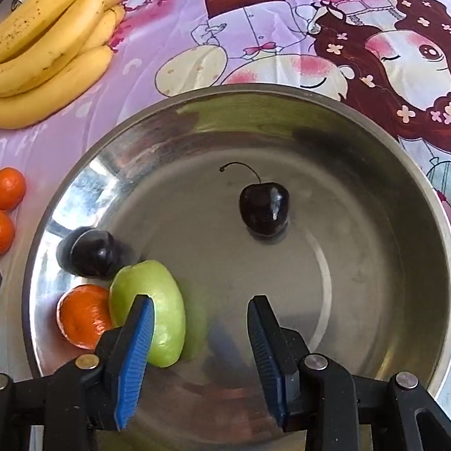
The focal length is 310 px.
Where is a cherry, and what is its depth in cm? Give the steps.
Pixel: (263, 207)
Edge pixels: (238, 204), (289, 201)
Span in pixels = sqrt((289 - 238)**2 + (204 - 201)**2) = 51 px
Physical span ~ 2.7 cm
Distance from the camera = focal length * physical span / span in pixels = 310 * 2.7 / 51 = 16.4 cm
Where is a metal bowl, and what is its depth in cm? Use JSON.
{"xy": [439, 229], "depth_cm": 10.9}
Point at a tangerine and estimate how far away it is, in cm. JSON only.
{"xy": [83, 315], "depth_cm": 15.3}
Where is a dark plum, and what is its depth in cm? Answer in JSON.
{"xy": [90, 252], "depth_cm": 17.4}
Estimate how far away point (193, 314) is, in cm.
16.4
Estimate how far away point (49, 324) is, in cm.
16.5
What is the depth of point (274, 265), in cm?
16.2
